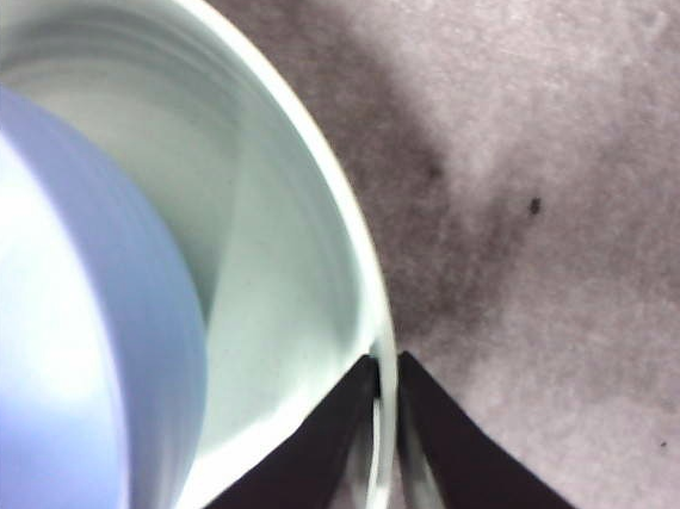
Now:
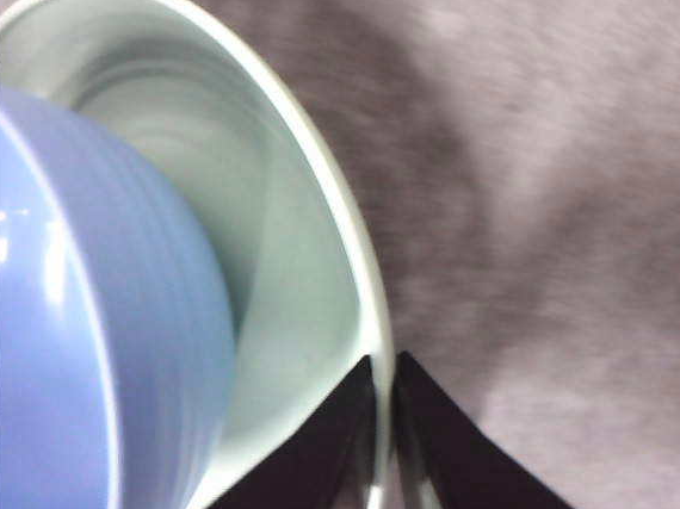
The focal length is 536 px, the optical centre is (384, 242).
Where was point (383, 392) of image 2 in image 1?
moved
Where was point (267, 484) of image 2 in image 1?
on the gripper
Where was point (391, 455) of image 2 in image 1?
moved
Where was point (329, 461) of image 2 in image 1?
on the gripper
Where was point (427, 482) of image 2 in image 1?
on the gripper
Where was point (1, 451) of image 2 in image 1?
out of view
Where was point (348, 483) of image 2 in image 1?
on the gripper
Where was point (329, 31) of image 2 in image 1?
out of view
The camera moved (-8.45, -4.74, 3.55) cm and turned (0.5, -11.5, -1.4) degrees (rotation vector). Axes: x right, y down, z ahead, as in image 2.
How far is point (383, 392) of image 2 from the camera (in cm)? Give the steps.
Match in image 1: it moved, so can't triangulate
Depth by eye ~ 11.2 cm
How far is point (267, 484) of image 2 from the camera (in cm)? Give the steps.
Match in image 1: it moves with the camera, so can't triangulate
Depth by eye ~ 7.2 cm
